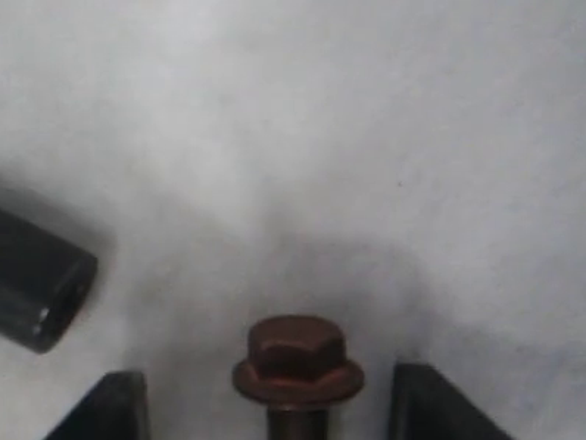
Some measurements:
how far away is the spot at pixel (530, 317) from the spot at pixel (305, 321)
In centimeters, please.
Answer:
4cm
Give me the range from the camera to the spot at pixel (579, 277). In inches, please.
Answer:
5in
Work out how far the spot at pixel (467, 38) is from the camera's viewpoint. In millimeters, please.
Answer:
119mm
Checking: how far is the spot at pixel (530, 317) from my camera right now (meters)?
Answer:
0.12m
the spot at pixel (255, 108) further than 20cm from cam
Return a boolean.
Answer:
False
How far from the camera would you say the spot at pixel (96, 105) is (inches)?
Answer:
5in
